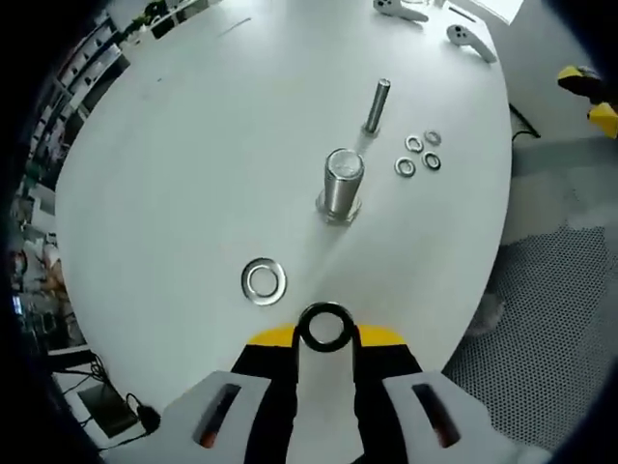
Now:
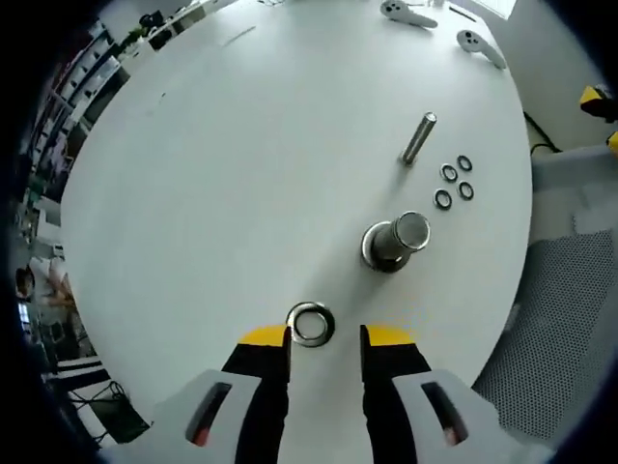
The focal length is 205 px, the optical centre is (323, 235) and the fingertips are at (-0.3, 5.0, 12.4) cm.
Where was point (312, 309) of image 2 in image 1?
[266, 265]
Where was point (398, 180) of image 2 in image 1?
[360, 147]
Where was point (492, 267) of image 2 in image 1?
[461, 237]
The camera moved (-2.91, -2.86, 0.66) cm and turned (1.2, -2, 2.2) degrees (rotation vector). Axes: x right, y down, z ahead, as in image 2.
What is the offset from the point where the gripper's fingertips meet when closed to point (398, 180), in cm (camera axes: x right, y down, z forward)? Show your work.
Same point in image 1: (360, 147)
Lens distortion: too large to triangulate
Estimated depth ≈ 16.4 cm
Right of the camera ≈ 6.5 cm
Down from the camera ≈ -4.8 cm
Offset = (right, down, depth) − fingertips = (6.5, -4.8, 16.4) − (-0.3, 5.0, 12.4) = (6.8, -9.8, 4.0) cm
Between the fingers? no
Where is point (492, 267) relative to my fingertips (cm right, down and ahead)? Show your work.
Same point in image 1: (461, 237)
Lens distortion: too large to triangulate
Estimated depth ≈ 14.4 cm
Right of the camera ≈ 16.2 cm
Down from the camera ≈ 3.0 cm
Offset = (right, down, depth) − fingertips = (16.2, 3.0, 14.4) − (-0.3, 5.0, 12.4) = (16.5, -2.0, 2.0) cm
Between the fingers? no
